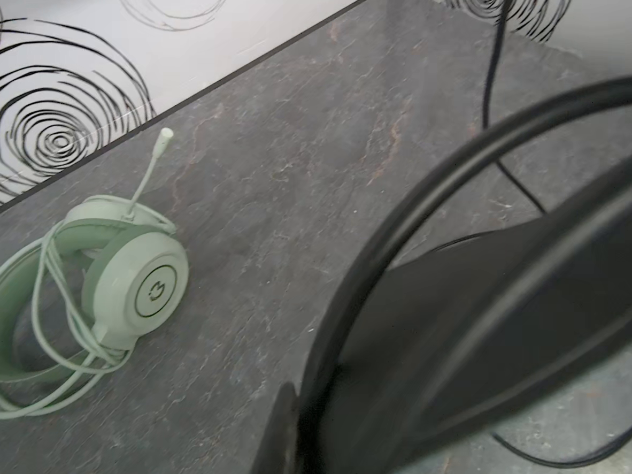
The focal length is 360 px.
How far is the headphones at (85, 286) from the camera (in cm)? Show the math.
Real span ~ 13.8 cm
Opposite edges: (43, 237), (134, 344)
Span in the image = sqrt((134 - 43)**2 + (344 - 237)**2) = 140 px
Depth = focal length * real span / span in the image = 360 * 13.8 / 140 = 35.5 cm
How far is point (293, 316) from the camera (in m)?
0.39
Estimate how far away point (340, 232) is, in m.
0.44
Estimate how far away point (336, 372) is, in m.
0.08
